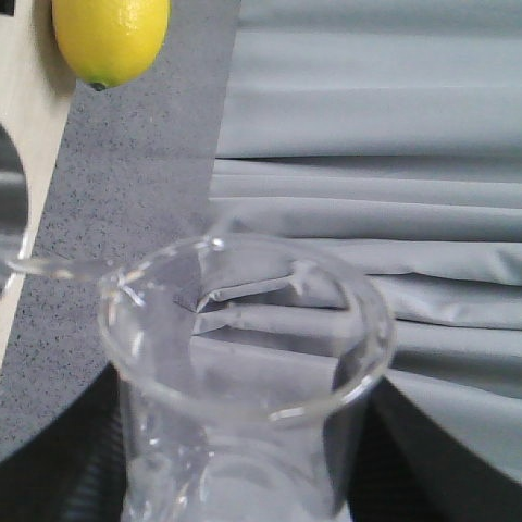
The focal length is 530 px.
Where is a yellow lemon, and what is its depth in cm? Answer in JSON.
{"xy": [109, 38], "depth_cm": 28.7}
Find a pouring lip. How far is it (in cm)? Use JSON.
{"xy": [247, 358], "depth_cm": 13.6}
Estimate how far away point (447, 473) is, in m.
0.072
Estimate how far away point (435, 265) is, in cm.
57.9
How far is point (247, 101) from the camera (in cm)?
69.8
